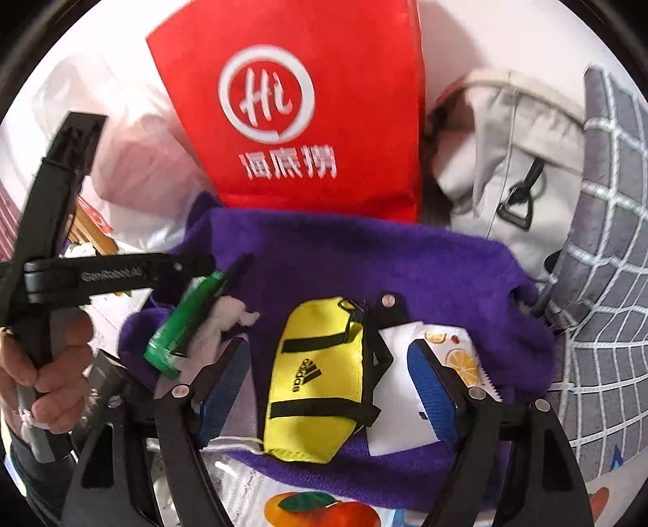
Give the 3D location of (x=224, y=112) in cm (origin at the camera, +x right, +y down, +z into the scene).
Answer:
(-9.1, -14.2, 16.9)

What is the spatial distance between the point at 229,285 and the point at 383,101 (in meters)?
0.210

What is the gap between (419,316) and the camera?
190 mm

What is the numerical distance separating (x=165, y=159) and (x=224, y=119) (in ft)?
0.394

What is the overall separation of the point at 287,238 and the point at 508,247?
21.0cm

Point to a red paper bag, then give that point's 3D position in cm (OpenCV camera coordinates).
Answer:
(308, 122), at (-1.6, -11.6, 16.2)

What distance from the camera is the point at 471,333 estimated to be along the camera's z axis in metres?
0.170

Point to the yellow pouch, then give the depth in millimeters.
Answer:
[316, 385], 129 millimeters

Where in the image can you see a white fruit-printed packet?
(405, 405)

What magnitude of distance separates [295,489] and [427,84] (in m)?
0.372

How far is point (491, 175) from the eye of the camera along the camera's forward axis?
16.3 centimetres

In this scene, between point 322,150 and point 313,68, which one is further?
point 322,150

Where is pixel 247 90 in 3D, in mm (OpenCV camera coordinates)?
(-64, -145, 148)

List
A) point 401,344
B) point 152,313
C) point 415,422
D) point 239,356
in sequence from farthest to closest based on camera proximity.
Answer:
point 152,313
point 401,344
point 415,422
point 239,356

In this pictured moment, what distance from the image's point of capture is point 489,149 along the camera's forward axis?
0.148m

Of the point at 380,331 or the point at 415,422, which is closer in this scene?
the point at 415,422

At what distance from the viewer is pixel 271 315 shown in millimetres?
214

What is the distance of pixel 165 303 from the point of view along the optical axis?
21.9 cm

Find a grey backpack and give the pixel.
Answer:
[506, 162]

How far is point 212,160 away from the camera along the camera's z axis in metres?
0.222

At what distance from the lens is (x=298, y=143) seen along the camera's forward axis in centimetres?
18.1

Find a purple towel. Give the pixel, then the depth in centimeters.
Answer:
(365, 260), 22.7 centimeters
